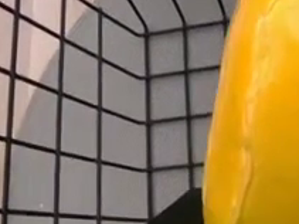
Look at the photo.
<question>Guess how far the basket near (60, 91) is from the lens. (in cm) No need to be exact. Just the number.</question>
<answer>22</answer>
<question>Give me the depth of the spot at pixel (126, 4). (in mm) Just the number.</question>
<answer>307</answer>
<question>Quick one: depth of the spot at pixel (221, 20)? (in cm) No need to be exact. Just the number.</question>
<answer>28</answer>
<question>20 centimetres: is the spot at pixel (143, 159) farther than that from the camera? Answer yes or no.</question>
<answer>yes</answer>
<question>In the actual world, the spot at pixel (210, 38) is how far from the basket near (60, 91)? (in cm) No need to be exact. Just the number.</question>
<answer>10</answer>
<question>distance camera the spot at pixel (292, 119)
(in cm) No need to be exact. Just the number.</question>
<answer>7</answer>
